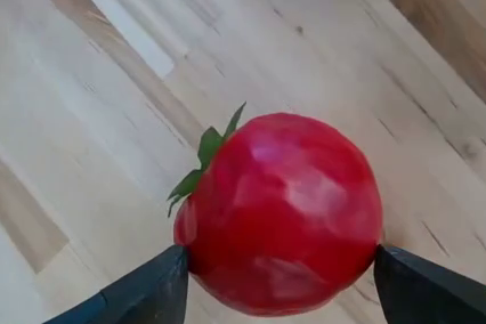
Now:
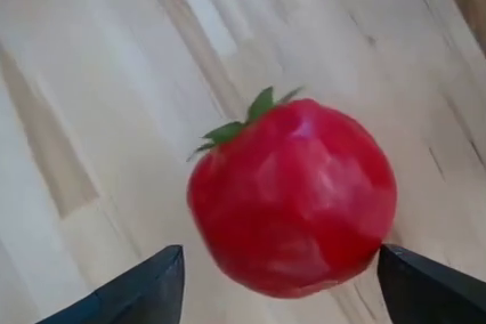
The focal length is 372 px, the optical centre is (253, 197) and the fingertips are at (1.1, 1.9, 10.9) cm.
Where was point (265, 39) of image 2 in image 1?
[199, 50]
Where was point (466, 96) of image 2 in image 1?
[402, 63]
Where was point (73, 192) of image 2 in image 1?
[41, 242]
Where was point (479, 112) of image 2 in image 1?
[418, 75]
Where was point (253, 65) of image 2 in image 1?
[193, 77]
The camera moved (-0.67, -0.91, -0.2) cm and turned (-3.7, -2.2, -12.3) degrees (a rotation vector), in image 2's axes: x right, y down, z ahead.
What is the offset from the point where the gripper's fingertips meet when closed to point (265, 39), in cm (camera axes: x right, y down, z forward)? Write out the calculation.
Same point in image 1: (199, 50)
Lens distortion: small
Corrected for the turn = (199, 50) rotated by (3.7, 2.2, 12.3) degrees = (248, 15)
Shift in y = 15 − 39 = -24 px
Pixels from centre = 15 − 197 = -182 px
Depth = (focal length × move down − pixels from centre × move ahead) / shift = (372 × (-0.91) − (-182) × (-0.2)) / (-24) = (-338.52 − 36.4) / (-24) = -374.92 / (-24) = 15.6 cm
Right of the camera = (x − centre x) × depth / focal length = (265 − 253) × 15.6 / 372 = 0.5 cm
Down from the camera = (y − centre y) × depth / focal length = (39 − 197) × 15.6 / 372 = -6.6 cm
Offset = (right, down, depth) − fingertips = (0.5, -6.6, 15.6) − (1.1, 1.9, 10.9) = (-0.6, -8.5, 4.7) cm
Would closing now pinch that exact spot? no
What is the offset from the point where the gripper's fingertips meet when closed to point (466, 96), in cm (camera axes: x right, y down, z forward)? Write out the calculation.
Same point in image 1: (402, 63)
Lens distortion: small
Corrected for the turn = (402, 63) rotated by (3.7, 2.2, 12.3) degrees = (451, 71)
Shift in y = 71 − 96 = -25 px
Pixels from centre = 71 − 197 = -126 px
Depth = (focal length × move down − pixels from centre × move ahead) / shift = (372 × (-0.91) − (-126) × (-0.2)) / (-25) = (-338.52 − 25.2) / (-25) = -363.72 / (-25) = 14.5 cm
Right of the camera = (x − centre x) × depth / focal length = (466 − 253) × 14.5 / 372 = 8.3 cm
Down from the camera = (y − centre y) × depth / focal length = (96 − 197) × 14.5 / 372 = -3.9 cm
Offset = (right, down, depth) − fingertips = (8.3, -3.9, 14.5) − (1.1, 1.9, 10.9) = (7.2, -5.8, 3.6) cm
Would closing now pinch that exact spot? no
